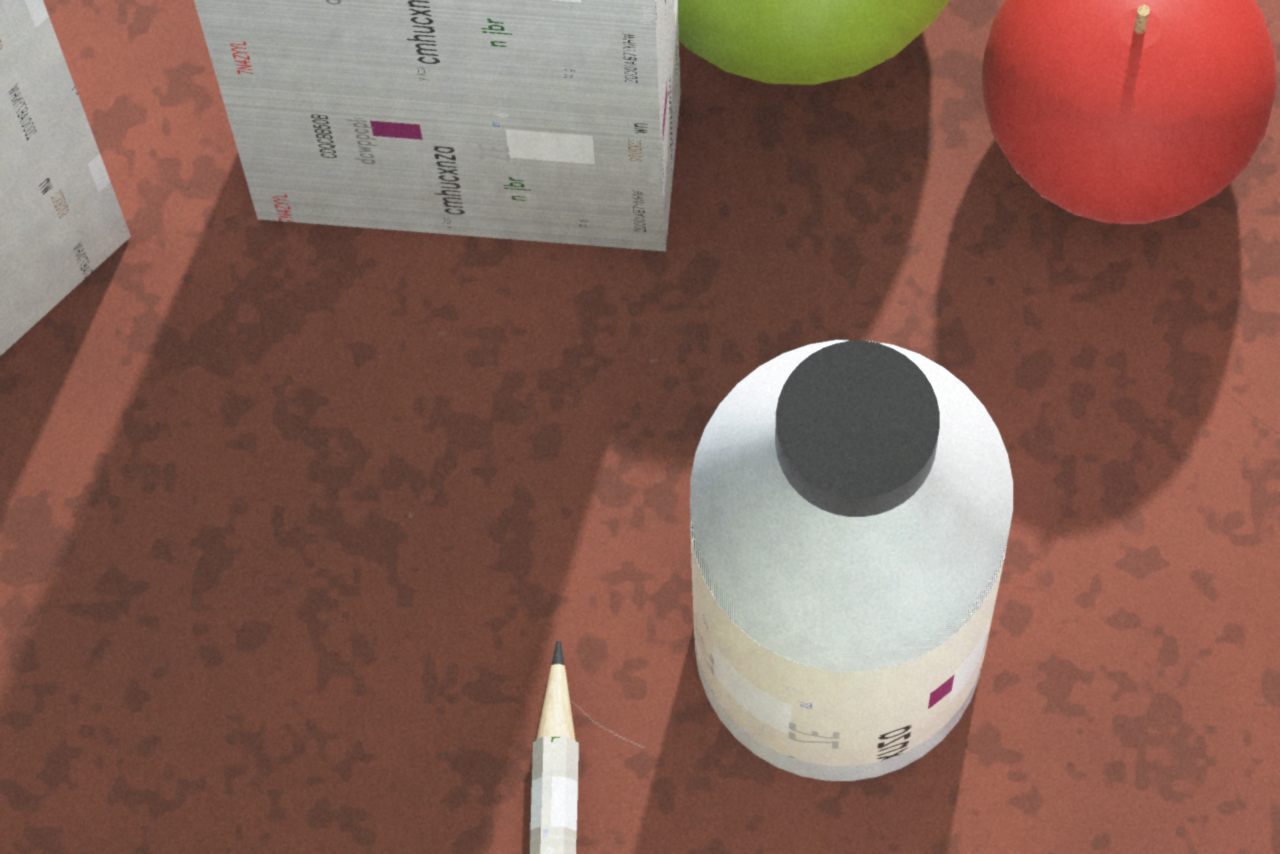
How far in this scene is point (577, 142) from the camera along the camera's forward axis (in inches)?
39.15

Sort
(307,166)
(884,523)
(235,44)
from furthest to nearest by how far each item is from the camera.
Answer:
(307,166)
(235,44)
(884,523)

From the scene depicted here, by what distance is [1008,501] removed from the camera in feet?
3.015

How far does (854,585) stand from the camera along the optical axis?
2.953 ft

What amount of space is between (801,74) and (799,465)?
181 millimetres

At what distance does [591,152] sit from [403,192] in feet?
0.178

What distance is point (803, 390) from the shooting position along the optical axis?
875 mm

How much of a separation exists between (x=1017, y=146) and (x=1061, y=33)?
0.091ft

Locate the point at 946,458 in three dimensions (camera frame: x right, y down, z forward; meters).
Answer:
(0.057, 0.006, 0.897)

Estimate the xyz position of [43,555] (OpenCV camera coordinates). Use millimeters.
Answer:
(-129, 28, 1040)

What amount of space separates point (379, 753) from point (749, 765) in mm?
79

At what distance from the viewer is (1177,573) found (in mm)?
1034

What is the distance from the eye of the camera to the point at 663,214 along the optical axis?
1.033 meters

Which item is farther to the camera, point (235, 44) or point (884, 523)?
point (235, 44)

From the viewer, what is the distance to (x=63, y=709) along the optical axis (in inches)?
40.57

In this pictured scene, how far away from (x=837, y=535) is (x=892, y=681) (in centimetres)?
5.9

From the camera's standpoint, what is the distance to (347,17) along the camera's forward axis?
0.937 metres

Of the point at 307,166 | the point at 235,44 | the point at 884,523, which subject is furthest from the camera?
the point at 307,166

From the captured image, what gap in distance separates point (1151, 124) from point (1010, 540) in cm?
9.7

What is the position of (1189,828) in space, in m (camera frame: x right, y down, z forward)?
(0.117, 0.085, 1.018)

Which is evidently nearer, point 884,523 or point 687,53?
point 884,523

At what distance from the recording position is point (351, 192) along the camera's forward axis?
3.404ft
